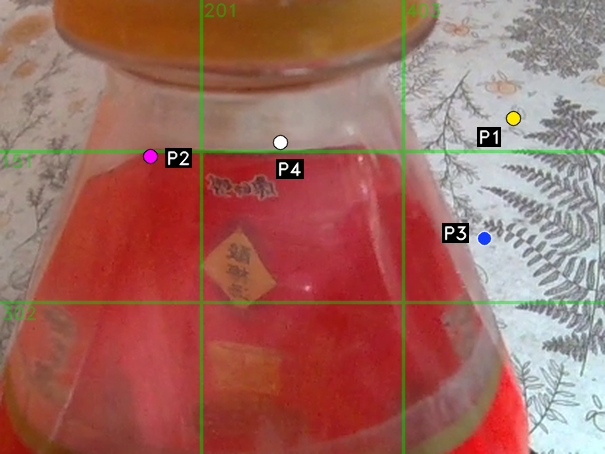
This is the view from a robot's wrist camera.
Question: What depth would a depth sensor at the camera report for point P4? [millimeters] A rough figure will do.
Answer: 329

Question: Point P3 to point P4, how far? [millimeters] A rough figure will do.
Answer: 125

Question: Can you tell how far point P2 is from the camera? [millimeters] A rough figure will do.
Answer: 321

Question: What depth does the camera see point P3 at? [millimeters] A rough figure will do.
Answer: 273

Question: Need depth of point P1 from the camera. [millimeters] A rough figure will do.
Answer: 318

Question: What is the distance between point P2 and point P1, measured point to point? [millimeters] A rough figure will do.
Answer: 203

